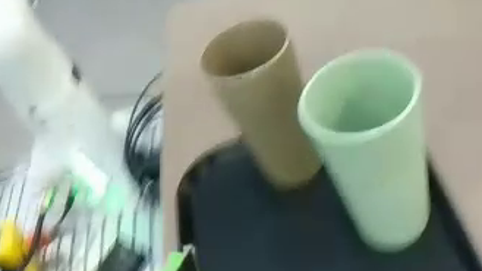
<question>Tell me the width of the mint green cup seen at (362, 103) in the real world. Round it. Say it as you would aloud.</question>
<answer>eight centimetres</answer>
